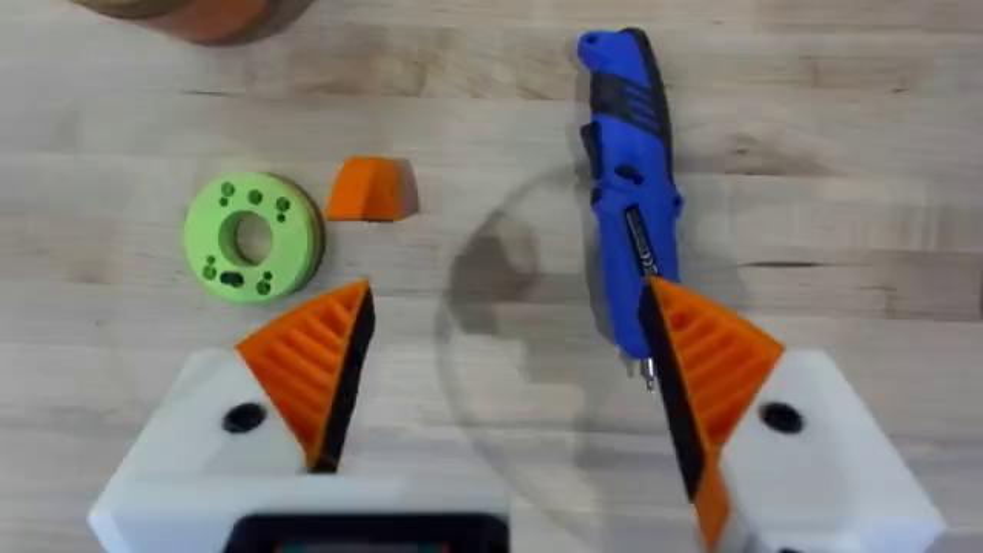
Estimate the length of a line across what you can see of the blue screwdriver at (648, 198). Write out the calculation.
Actual span ≈ 5.3 cm
Edge pixels: (592, 206), (679, 194)
Apparent span = √((679 − 592)² + (206 − 194)²) = 88 px
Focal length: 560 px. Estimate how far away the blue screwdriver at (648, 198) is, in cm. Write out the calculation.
Distance = focal length × actual span ÷ apparent span = 560 × 5.3 ÷ 88 = 33.7 cm
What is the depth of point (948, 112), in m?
0.36
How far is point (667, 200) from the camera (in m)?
0.34
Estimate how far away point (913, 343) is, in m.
0.37
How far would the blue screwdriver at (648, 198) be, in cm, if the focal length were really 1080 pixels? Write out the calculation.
Distance = focal length × actual span ÷ apparent span = 1080 × 5.3 ÷ 88 = 65.0 cm
